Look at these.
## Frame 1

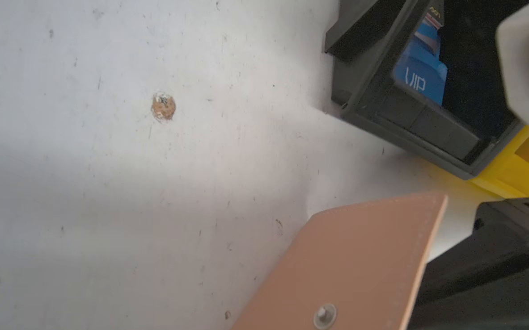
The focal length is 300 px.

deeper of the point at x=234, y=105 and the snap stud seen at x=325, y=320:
The point at x=234, y=105
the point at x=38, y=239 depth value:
4.3 inches
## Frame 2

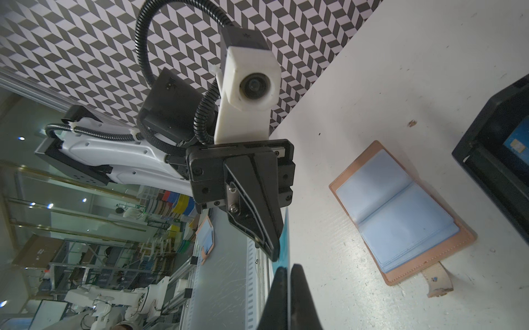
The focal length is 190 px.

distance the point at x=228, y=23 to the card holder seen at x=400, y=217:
10.6 inches
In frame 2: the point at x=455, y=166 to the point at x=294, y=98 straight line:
18.1 inches
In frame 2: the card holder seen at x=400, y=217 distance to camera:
9.3 inches
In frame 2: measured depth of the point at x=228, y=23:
5.5 inches
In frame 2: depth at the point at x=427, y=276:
7.8 inches
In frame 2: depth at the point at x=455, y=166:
8.4 inches
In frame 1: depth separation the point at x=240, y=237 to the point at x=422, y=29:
3.3 inches
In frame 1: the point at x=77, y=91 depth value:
5.1 inches
